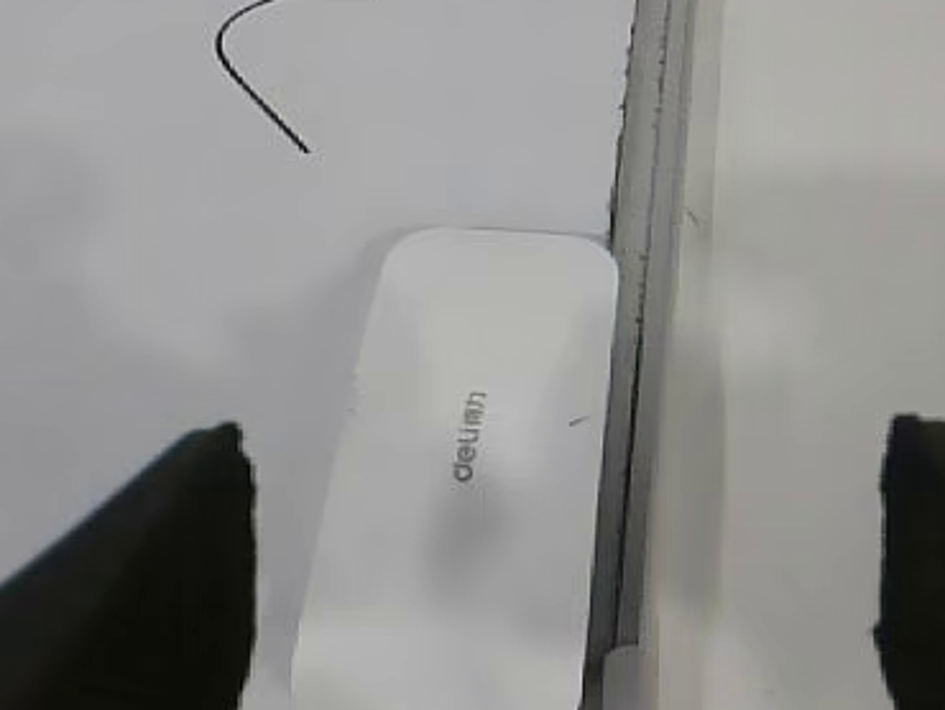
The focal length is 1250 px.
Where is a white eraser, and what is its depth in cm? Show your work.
Location: (461, 494)
Opposite edges: (331, 480), (596, 508)
Apparent size = √((596 - 331)² + (508 - 480)²) = 266 px
Real size ≈ 5.9 cm
Depth = focal length · real size / apparent size = 1250 · 5.9 / 266 = 27.7 cm
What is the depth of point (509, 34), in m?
0.41
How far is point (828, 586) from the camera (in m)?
0.31
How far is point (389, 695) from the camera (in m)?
0.26
